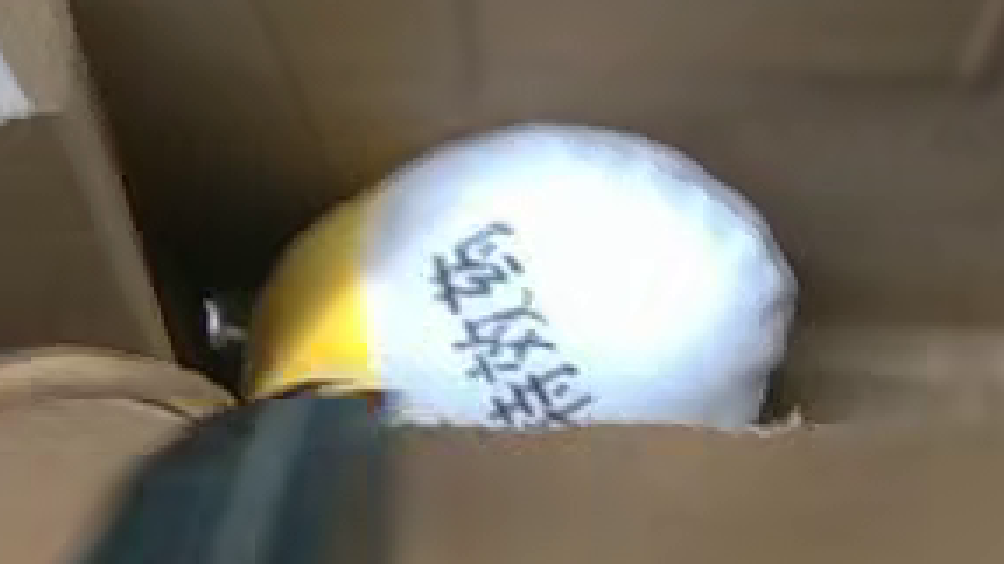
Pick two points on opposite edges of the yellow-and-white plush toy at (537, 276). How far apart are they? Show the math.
Actual size ≈ 8.4 cm
Edge pixels: (283, 262), (796, 292)
Size in the image = √((796 - 283)² + (292 - 262)²) = 514 px
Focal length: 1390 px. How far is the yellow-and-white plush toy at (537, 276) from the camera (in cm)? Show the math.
Distance = focal length × actual size / size in the image = 1390 × 8.4 / 514 = 22.7 cm
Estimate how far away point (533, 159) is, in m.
0.219
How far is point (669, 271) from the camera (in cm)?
21.3
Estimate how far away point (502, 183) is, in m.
0.217
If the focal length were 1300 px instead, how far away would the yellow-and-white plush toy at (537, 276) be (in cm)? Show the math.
Distance = focal length × actual size / size in the image = 1300 × 8.4 / 514 = 21.2 cm
